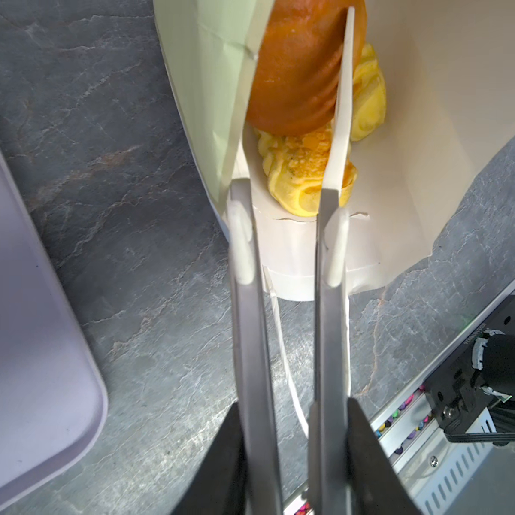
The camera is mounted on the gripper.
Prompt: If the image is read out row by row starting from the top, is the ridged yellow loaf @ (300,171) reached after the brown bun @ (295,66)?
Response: Yes.

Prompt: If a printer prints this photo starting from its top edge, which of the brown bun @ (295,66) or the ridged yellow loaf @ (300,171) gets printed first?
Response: The brown bun.

